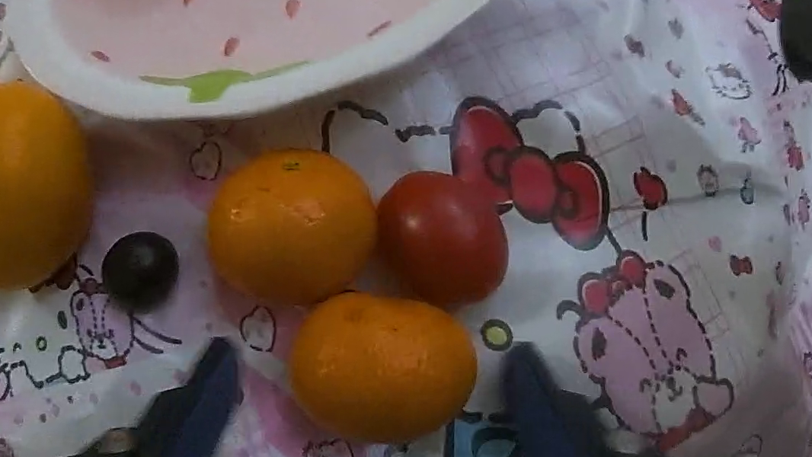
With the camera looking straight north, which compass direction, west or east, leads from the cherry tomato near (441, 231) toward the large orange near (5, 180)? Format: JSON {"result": "west"}
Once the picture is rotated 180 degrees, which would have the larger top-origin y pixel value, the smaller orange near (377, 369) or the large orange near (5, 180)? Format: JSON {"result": "the large orange"}
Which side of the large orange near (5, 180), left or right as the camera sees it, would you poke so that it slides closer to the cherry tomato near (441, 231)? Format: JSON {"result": "left"}
